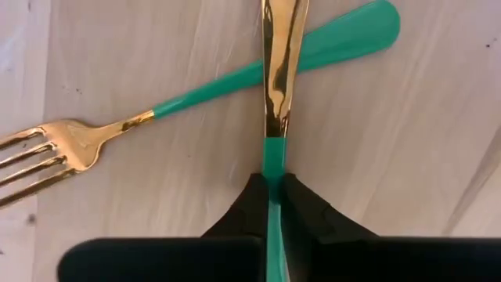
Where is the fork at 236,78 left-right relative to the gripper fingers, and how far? Left by 16 mm
